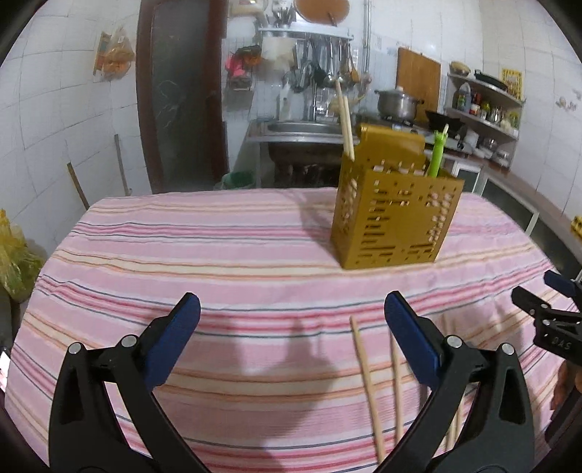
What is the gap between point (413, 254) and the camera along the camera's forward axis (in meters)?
0.270

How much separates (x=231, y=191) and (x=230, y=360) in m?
0.324

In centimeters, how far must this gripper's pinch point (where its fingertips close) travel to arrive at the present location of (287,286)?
11.5

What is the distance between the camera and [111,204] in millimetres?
364

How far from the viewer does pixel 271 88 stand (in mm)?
1217

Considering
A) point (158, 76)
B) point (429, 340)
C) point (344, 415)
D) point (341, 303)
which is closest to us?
point (429, 340)

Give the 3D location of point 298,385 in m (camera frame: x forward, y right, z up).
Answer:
(0.155, 0.006, -0.128)

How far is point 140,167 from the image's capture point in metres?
1.385

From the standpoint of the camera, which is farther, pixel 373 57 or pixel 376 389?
pixel 373 57

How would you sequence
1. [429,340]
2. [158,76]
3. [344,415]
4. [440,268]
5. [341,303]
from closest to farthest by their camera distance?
[429,340]
[344,415]
[341,303]
[440,268]
[158,76]

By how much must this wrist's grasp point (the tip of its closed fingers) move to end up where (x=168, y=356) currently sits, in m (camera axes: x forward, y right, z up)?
(-0.062, -0.048, -0.014)

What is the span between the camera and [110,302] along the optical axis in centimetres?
19.0

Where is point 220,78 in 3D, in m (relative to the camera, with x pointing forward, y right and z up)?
(1.142, -0.450, 0.980)

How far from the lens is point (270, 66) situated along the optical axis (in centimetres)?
103.4

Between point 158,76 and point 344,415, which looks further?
point 158,76

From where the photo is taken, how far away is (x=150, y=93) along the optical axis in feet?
3.601

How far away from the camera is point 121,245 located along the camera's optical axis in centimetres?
27.0

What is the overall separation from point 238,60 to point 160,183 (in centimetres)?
105.8

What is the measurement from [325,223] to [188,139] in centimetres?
142.1

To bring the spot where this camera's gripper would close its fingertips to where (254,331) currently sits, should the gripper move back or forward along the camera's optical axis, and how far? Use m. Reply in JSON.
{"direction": "forward", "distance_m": 0.065}

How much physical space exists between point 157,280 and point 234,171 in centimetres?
140.7

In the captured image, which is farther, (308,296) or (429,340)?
(308,296)

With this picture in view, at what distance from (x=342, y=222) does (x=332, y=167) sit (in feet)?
2.918

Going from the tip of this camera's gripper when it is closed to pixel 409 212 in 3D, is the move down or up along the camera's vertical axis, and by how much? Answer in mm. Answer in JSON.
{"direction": "up", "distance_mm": 57}

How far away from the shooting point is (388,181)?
0.207m

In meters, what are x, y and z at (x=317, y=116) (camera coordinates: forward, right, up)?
(1.283, 0.164, 0.727)

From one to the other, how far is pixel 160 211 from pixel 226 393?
1.051ft
